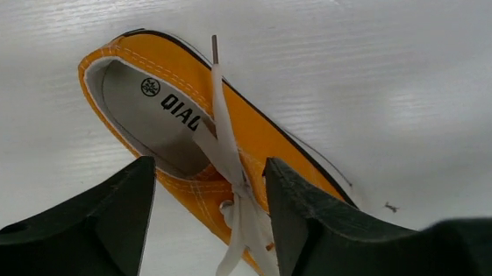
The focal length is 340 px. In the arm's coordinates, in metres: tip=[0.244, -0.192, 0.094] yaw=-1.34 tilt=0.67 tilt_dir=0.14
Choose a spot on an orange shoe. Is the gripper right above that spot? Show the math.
Orange shoe: at (168, 105)
Going straight down, the gripper lands at: (207, 144)
Error right in the image ≈ -0.022 m
Error up in the image ≈ 0.015 m
Image right, in the arm's axes = (cos(yaw), sin(yaw)) = (cos(-1.34), sin(-1.34)) = (0.229, -0.973)
Image up, in the arm's axes = (-sin(yaw), cos(yaw)) = (0.973, 0.229)
Move = error right · image right + error up · image up = -0.022 · (0.229, -0.973) + 0.015 · (0.973, 0.229) = (0.010, 0.025) m
Goal = tip + move = (0.244, -0.192) + (0.010, 0.025) = (0.254, -0.167) m
Length of the move = √(0.010² + 0.025²) = 0.027 m
Lined up (within 0.02 m)? 0.027 ≥ 0.02, so no
